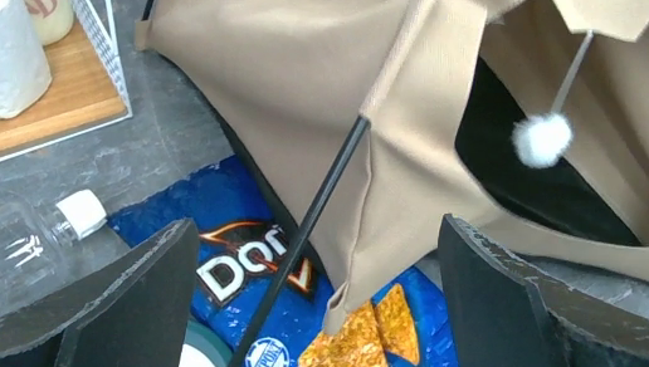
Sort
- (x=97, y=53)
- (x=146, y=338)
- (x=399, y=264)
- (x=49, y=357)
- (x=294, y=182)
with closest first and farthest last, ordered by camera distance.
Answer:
(x=49, y=357) < (x=146, y=338) < (x=399, y=264) < (x=294, y=182) < (x=97, y=53)

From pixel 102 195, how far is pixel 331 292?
8.63 inches

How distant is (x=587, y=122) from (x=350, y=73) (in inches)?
11.56

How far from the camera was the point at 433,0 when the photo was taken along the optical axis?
269mm

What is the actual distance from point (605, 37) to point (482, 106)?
15.5 centimetres

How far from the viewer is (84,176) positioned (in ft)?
1.556

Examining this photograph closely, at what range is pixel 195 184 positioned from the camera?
460 millimetres

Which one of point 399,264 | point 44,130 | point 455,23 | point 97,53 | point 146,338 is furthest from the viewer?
point 97,53

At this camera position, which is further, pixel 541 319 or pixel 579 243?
pixel 579 243

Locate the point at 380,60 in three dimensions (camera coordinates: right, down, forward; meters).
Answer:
(0.029, -0.063, 0.278)

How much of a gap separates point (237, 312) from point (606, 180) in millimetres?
339

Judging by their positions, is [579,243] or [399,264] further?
[579,243]

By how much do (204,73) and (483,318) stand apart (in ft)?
1.189

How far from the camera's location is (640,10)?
1.119 feet

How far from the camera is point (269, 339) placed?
0.368 meters

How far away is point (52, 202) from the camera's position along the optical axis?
1.495 feet

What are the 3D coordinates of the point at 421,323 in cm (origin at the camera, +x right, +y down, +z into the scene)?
(7.2, 10.4, 40.8)

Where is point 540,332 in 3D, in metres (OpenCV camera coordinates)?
(0.032, 0.022, 0.082)

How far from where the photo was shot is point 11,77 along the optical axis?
0.457 m

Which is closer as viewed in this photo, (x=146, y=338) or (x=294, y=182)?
(x=146, y=338)

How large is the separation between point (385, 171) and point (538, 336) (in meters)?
0.205

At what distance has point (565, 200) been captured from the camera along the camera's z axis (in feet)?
1.613

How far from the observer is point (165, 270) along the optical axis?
11.7 cm
